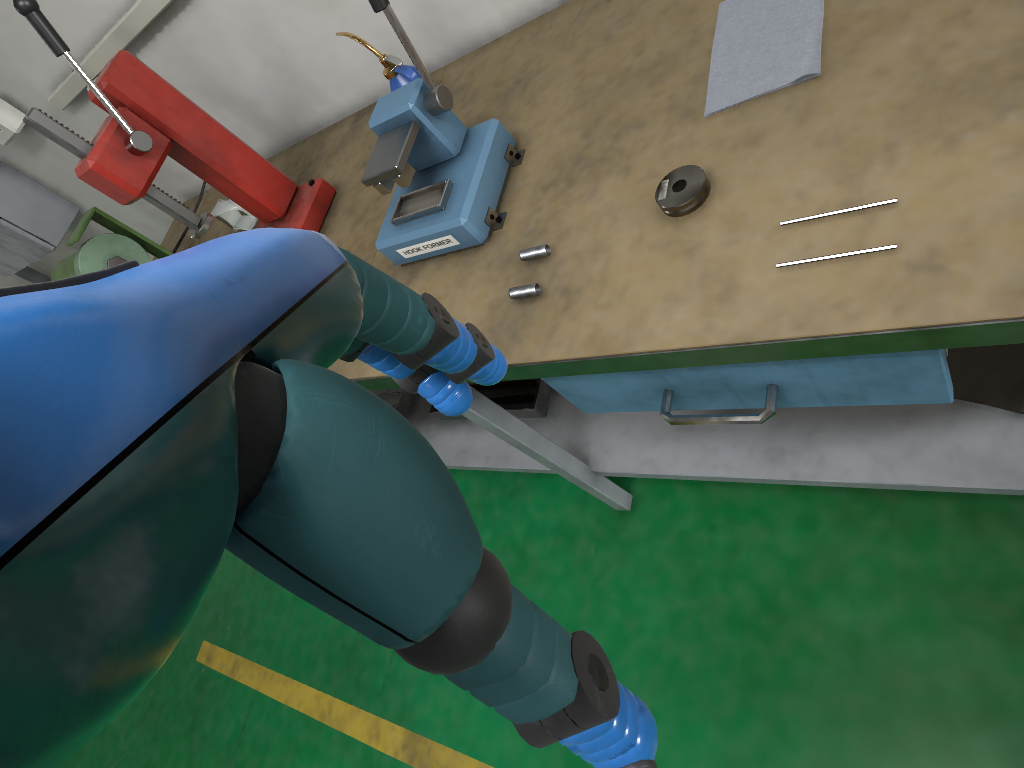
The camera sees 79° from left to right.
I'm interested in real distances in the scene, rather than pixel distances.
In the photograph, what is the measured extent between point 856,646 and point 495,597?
125.4cm

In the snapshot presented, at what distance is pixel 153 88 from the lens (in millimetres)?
1093

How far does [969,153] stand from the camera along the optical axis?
1.778 feet

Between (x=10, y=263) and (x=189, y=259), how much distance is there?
2.975 metres

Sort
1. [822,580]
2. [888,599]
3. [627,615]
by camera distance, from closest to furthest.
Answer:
1. [888,599]
2. [822,580]
3. [627,615]

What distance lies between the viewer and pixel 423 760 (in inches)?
60.19

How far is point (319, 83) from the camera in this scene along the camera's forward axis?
4.632ft

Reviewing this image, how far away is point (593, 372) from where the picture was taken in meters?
0.733

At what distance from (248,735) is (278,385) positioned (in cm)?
228.3

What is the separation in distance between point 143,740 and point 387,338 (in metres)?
2.776

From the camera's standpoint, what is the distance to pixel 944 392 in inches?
23.73

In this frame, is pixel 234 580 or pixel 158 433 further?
pixel 234 580

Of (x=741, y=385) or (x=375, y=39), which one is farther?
(x=375, y=39)

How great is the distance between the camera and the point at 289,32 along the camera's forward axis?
1300 mm

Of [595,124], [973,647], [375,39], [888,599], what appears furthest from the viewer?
[375,39]

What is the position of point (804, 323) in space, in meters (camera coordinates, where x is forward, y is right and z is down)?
(0.565, 0.264, -0.055)

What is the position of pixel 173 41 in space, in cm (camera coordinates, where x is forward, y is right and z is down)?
(140.0, -75.6, -76.5)

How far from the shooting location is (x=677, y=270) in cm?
67.9

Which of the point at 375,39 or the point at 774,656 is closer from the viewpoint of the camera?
the point at 774,656

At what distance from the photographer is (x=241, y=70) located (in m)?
1.432

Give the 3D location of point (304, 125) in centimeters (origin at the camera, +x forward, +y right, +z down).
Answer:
(155.4, -51.5, -64.1)

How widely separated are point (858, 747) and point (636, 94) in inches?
43.31

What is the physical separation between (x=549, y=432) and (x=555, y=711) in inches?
53.92
